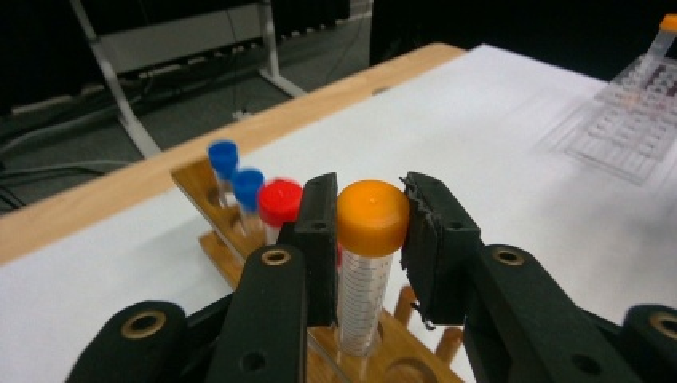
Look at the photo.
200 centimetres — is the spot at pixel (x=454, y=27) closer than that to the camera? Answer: Yes.
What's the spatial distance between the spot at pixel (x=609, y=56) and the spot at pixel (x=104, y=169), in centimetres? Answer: Around 167.7 centimetres.
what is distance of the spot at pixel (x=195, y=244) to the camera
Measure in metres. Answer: Around 0.295 metres.
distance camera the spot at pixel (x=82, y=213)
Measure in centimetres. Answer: Around 34.7 centimetres.
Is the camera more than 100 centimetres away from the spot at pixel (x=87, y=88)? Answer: Yes.
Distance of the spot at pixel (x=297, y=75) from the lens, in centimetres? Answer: Around 191.6 centimetres.
